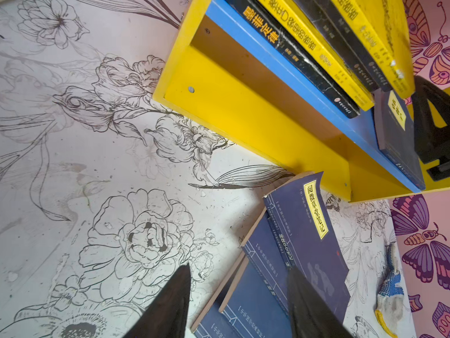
Q: The yellow book at (339, 69) sits toward which compass direction, east or west, if this photo was taken with the camera level and looking north?
A: east
Q: Tap the navy book at (251, 310) on its side nearest the yellow book at (339, 69). Does it scoot right or left as the camera sees it?
A: left
